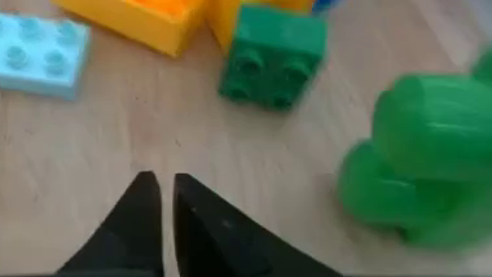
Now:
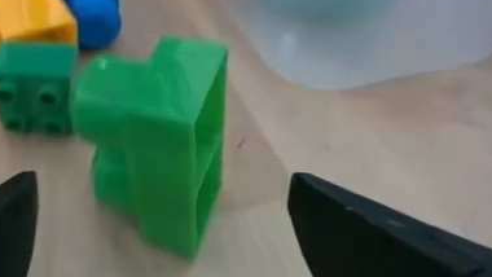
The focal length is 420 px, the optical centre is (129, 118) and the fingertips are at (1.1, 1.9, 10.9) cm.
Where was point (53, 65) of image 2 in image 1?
[303, 40]
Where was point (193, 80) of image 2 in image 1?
out of view
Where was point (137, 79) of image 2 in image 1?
out of view
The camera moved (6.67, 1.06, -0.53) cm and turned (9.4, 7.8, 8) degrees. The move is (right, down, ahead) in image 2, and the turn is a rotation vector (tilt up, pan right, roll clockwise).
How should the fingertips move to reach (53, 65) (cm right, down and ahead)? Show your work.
Same point in image 1: (303, 40)
Lens distortion: small
With the camera's turn undone = (303, 40) rotated by (-9.4, -7.8, -8) degrees = (230, 93)
Disparity in x = 230 − 53 = 177 px
Pixels from centre = 230 − 129 = 101 px
Depth = (focal length × move right − pixels from centre × move ahead) ÷ disparity = (420 × 6.67 − 101 × (-0.53)) ÷ 177 = (2801.4 − (-53.53)) ÷ 177 = 2854.93 ÷ 177 = 16.1 cm
Right of the camera = (x − centre x) × depth ÷ focal length = (53 − 129) × 16.1 ÷ 420 = -2.9 cm
Down from the camera = (y − centre y) × depth ÷ focal length = (65 − 118) × 16.1 ÷ 420 = -2.0 cm
From the fingertips = (right, down, depth) − fingertips = (-2.9, -2.0, 16.1) − (1.1, 1.9, 10.9) = (-4.0, -3.9, 5.2) cm
If I closed now, would that point be between the fingertips? no
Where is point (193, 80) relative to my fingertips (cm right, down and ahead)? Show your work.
Same point in image 1: out of view, so can't triangulate
Depth ≈ 10.6 cm
Right of the camera = (x − centre x) × depth ÷ focal length = (193 − 129) × 10.6 ÷ 420 = 1.6 cm
Down from the camera = (y − centre y) × depth ÷ focal length = (80 − 118) × 10.6 ÷ 420 = -1.0 cm
From the fingertips = (right, down, depth) − fingertips = (1.6, -1.0, 10.6) − (1.1, 1.9, 10.9) = (0.5, -2.9, -0.3) cm
If I closed now, would that point be between the fingertips? no
